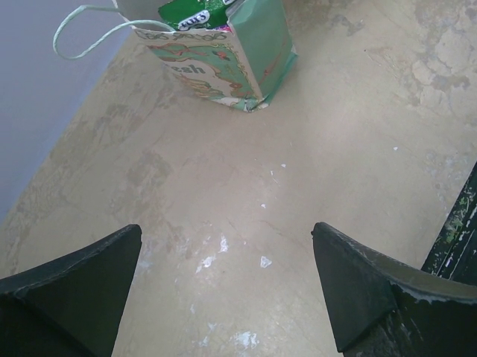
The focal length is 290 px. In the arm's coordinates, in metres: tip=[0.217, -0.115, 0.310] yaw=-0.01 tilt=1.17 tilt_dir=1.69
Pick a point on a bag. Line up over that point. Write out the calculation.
Bag: at (235, 67)
Where the gripper would land: (296, 259)
Gap right in the picture ≈ -0.047 m
Gap up in the picture ≈ 0.237 m
Picture right, in the arm's axes = (cos(yaw), sin(yaw)) = (cos(-0.01), sin(-0.01)) = (1.000, -0.010)
Picture up, in the arm's axes = (-sin(yaw), cos(yaw)) = (0.010, 1.000)
Move = gap right · picture right + gap up · picture up = -0.047 · (1.000, -0.010) + 0.237 · (0.010, 1.000) = (-0.045, 0.237) m
New position = tip + move = (0.217, -0.115) + (-0.045, 0.237) = (0.172, 0.122) m
Distance to move = √((-0.045)² + 0.237²) = 0.241 m
Lined up before moving (within 0.02 m)? 0.241 ≥ 0.02, so no
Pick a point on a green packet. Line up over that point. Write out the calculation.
Green packet: at (184, 15)
Where the gripper would land: (296, 259)
Gap right in the picture ≈ -0.095 m
Gap up in the picture ≈ 0.282 m
Picture right, in the arm's axes = (cos(yaw), sin(yaw)) = (cos(-0.01), sin(-0.01)) = (1.000, -0.010)
Picture up, in the arm's axes = (-sin(yaw), cos(yaw)) = (0.010, 1.000)
Move = gap right · picture right + gap up · picture up = -0.095 · (1.000, -0.010) + 0.282 · (0.010, 1.000) = (-0.092, 0.283) m
New position = tip + move = (0.217, -0.115) + (-0.092, 0.283) = (0.125, 0.168) m
Distance to move = √((-0.092)² + 0.283²) = 0.298 m
Lined up before moving (within 0.02 m)? 0.298 ≥ 0.02, so no
